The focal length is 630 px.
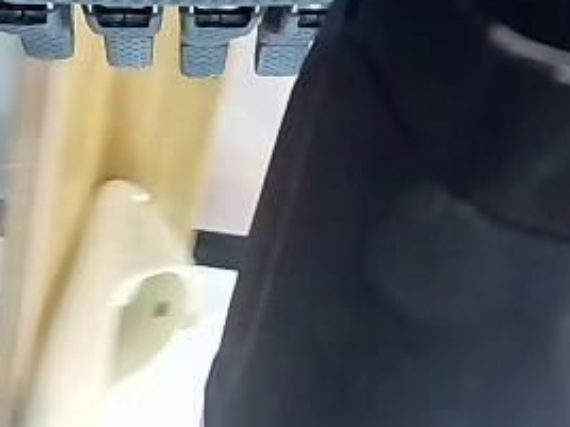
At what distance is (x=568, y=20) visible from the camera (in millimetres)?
48

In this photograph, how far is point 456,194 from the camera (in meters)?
0.050

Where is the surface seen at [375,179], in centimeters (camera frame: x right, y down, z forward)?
(0.7, -0.3, 5.4)

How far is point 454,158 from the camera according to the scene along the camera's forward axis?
50 millimetres

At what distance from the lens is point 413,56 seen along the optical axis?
0.052m

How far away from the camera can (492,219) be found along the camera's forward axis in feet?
0.164

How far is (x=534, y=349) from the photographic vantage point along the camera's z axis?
53 millimetres

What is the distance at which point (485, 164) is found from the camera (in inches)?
1.95

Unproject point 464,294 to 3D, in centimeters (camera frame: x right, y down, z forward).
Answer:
(1.3, 0.6, 5.3)

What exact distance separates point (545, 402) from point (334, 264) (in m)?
0.019

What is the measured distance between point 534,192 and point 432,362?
16 millimetres

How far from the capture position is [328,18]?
6.1cm

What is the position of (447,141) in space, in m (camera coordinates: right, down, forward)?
(0.012, -0.006, 0.050)

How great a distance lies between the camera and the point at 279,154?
0.067m
